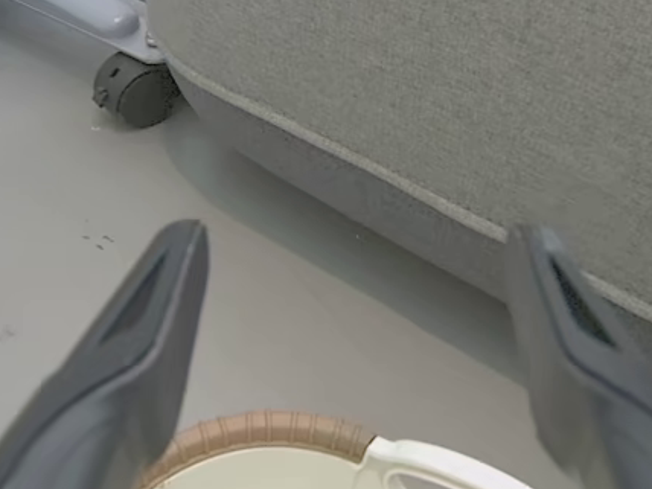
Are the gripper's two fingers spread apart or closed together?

They are spread apart.

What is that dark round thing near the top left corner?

It is a caster wheel.

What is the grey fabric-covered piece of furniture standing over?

It is over a smooth, shiny grey floor.

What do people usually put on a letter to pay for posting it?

A postage stamp

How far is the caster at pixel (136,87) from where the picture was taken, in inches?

21.3

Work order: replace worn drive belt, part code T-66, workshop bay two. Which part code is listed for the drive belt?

T-66

